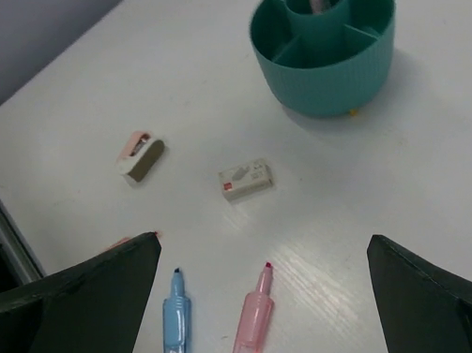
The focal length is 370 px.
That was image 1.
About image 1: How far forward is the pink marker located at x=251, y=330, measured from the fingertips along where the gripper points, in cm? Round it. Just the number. 4
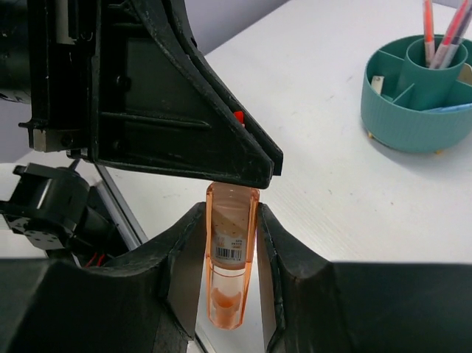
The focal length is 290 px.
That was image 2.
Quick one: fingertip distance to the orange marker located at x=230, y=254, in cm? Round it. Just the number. 2
